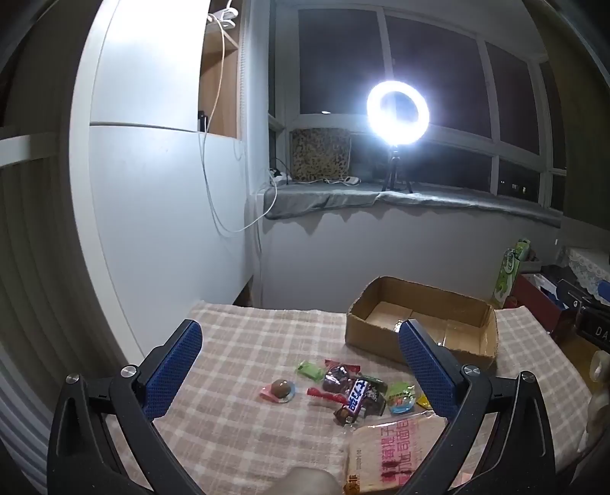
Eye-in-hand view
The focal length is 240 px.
Please report the distance between the lens and the surface at (303, 211). (Unit: cm) Reply in plain English.
The distance between the lens and the surface at (303, 211) is 82.2 cm.

What's the distance between the surface at (232, 423) and the surface at (432, 95)? (Unit: cm) Reply in plain English.
The Euclidean distance from the surface at (232, 423) to the surface at (432, 95) measures 192.8 cm.

Please tell me the depth of the surface at (370, 269) as seen from the camera. (Unit: cm) Reply in plain English.
The surface at (370, 269) lies at roughly 86.8 cm from the camera.

Could you estimate how far the surface at (322, 233) is from the camera? (Unit: cm) Reply in plain English.
In camera coordinates, the surface at (322, 233) has a depth of 85.0 cm.

Camera distance of the surface at (232, 423)? (Unit: cm) Reply in plain English.
The depth at the surface at (232, 423) is 23.2 cm.

Give me the depth of the surface at (432, 95). (Unit: cm) Reply in plain English.
The surface at (432, 95) sits 117.8 cm from the camera.

Compute the depth of the surface at (153, 123) in camera coordinates. (Unit: cm) Reply in plain English.
The depth at the surface at (153, 123) is 31.2 cm.

